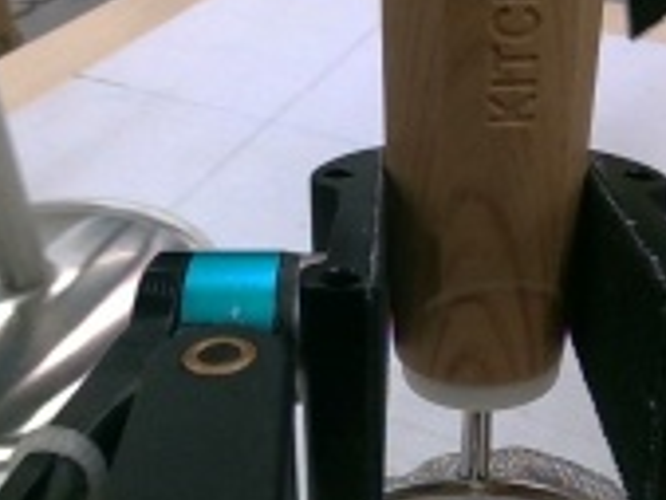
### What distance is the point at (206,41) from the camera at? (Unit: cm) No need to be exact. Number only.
54

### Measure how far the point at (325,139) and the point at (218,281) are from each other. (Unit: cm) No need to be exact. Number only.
36

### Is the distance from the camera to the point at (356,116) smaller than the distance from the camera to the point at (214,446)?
no

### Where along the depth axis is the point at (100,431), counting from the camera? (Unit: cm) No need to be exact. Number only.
7

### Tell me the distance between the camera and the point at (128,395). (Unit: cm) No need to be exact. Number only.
7

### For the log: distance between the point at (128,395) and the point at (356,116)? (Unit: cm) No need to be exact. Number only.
39

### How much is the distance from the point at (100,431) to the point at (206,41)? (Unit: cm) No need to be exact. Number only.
49

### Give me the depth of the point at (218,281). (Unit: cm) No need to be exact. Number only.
8

